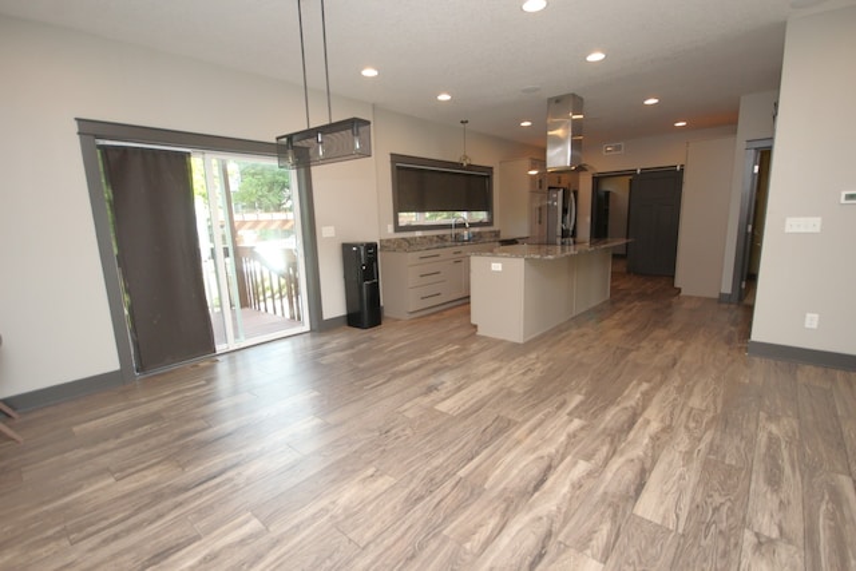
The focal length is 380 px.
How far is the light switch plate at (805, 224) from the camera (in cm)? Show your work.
Edge pixels: (784, 225), (821, 225)
Physical size: about 30.1 cm
Size in the image = 821 - 784 = 37 px
Distance from the camera = focal length * physical size / size in the image = 380 * 30.1 / 37 = 309.1 cm
